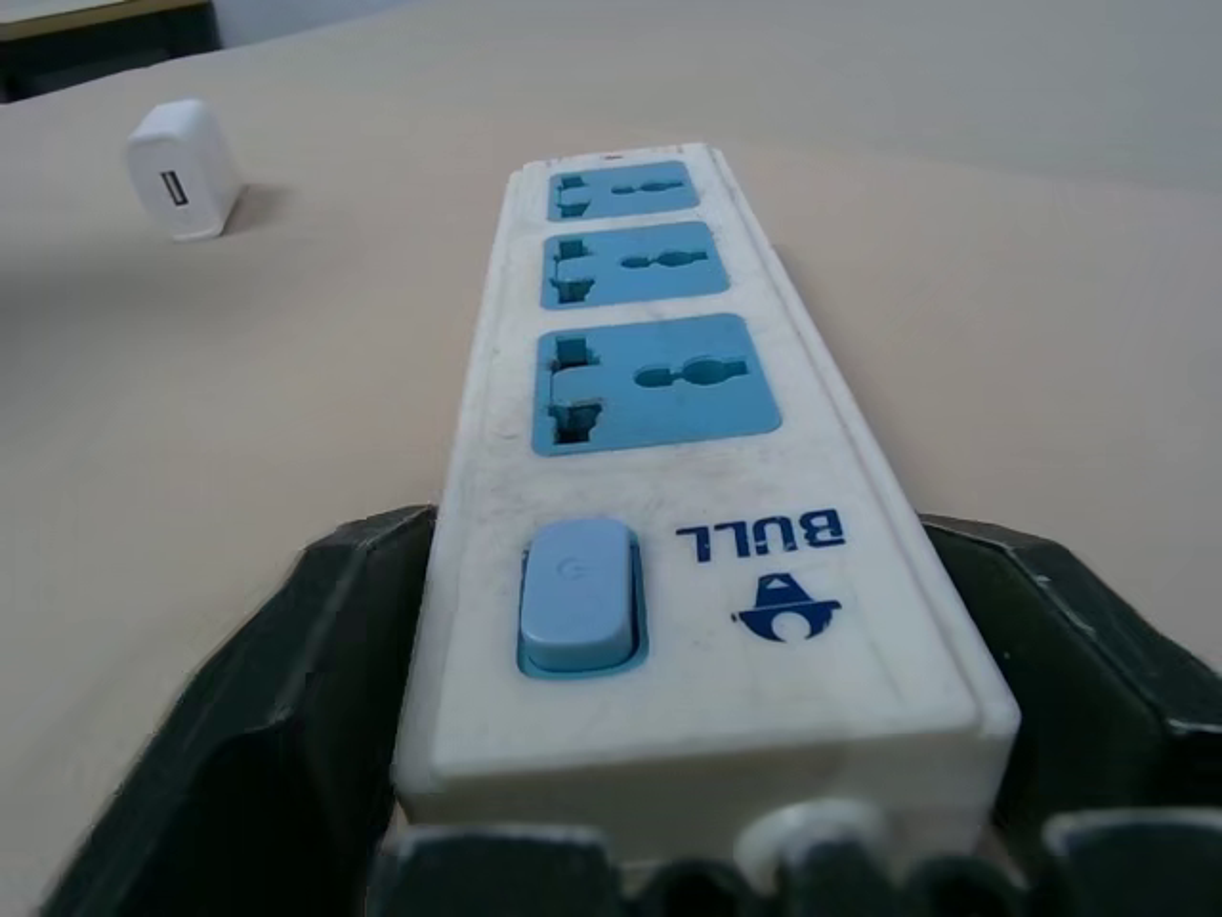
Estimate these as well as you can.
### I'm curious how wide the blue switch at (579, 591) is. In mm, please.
11

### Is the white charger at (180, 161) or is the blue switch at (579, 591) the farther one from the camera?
white charger

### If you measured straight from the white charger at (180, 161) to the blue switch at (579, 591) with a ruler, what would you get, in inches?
10

